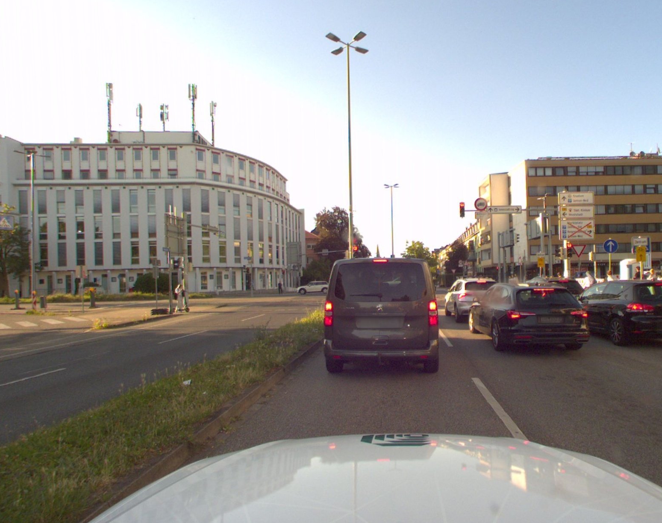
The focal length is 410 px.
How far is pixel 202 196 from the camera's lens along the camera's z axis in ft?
206

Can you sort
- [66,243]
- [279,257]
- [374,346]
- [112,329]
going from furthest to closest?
1. [279,257]
2. [66,243]
3. [112,329]
4. [374,346]

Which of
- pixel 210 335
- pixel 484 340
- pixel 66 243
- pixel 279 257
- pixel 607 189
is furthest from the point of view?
pixel 279 257

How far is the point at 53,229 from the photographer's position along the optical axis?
63068 millimetres

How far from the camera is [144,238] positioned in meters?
62.2

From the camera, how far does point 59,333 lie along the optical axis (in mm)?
17156

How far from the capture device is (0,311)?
34691mm

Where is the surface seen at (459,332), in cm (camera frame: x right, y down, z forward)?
(375, 201, 1149)

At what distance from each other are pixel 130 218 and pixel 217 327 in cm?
5326

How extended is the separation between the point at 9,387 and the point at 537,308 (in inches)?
356

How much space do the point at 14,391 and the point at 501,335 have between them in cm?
812

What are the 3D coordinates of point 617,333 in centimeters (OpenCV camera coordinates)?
(643, 160, 841)

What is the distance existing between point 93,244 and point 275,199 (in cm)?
2692

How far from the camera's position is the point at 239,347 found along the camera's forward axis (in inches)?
388

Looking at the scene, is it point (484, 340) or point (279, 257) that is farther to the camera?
point (279, 257)

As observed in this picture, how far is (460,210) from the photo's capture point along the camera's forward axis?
22129 millimetres

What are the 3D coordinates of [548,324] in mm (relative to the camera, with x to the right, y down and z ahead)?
(4184, 1201, 7382)

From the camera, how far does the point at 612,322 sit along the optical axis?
857 centimetres

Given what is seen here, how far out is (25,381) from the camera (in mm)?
7594

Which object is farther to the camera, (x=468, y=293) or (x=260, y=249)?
(x=260, y=249)

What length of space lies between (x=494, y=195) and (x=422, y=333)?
6470 centimetres

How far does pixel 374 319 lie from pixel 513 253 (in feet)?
210

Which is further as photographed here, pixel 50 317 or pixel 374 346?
pixel 50 317
